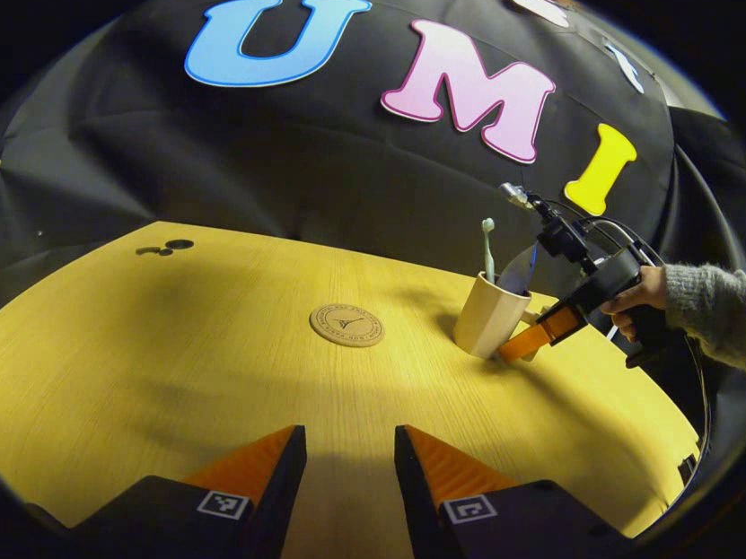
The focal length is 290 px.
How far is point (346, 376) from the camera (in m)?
0.252
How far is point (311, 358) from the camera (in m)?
0.262
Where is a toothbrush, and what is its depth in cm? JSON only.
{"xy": [490, 276], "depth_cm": 33.8}
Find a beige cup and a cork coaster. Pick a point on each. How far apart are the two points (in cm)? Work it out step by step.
Beige cup: pixel (490, 317), depth ≈ 31.1 cm
Cork coaster: pixel (343, 324), depth ≈ 32.7 cm
Offset across the image ≈ 17.3 cm
Depth offset = 32.7 − 31.1 = 1.6 cm
Straight-line distance = √(offset across the image² + depth offset²) = √(17.3² + 1.6²) = 17.4 cm
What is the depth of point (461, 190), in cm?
49.5
